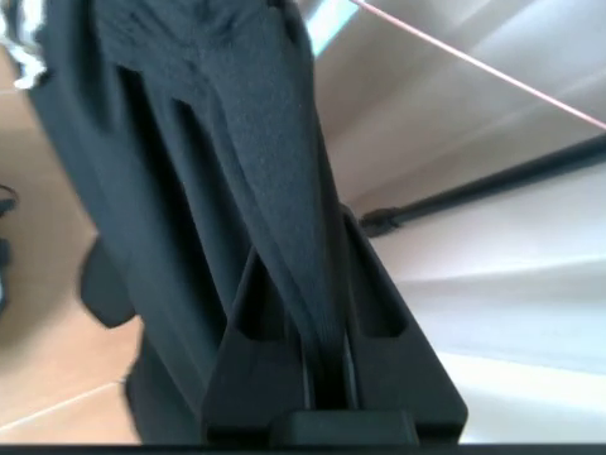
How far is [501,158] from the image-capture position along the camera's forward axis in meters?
0.55

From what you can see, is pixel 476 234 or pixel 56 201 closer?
pixel 476 234

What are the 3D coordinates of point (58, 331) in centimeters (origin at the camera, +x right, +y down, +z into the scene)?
(-63.1, 26.8, 99.2)

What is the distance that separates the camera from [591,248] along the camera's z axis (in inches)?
19.57

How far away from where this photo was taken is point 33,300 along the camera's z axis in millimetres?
977

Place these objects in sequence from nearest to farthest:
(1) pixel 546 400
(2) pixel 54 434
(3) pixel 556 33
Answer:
(3) pixel 556 33, (1) pixel 546 400, (2) pixel 54 434

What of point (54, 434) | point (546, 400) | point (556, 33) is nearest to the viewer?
point (556, 33)

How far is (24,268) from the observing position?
97.8 cm

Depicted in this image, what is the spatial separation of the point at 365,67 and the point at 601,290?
499 millimetres

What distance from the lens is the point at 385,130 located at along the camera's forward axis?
704 millimetres

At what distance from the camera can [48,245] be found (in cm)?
101.2

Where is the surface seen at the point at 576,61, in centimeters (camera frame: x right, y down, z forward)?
(28.4, -17.3, 43.8)

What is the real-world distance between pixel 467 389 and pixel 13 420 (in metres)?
1.01

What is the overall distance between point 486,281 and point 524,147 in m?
0.22

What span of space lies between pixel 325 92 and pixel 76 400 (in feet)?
3.14

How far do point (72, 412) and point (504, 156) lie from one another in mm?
1099

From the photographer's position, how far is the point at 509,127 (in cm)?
54.3

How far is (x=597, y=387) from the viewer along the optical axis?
520 millimetres

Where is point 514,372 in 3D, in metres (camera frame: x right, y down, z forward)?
(0.311, 0.214, 0.619)

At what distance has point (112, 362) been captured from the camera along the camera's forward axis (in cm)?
103.5

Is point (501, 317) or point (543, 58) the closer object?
point (543, 58)

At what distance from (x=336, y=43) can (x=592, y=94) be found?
0.42 m

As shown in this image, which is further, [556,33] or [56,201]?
[56,201]
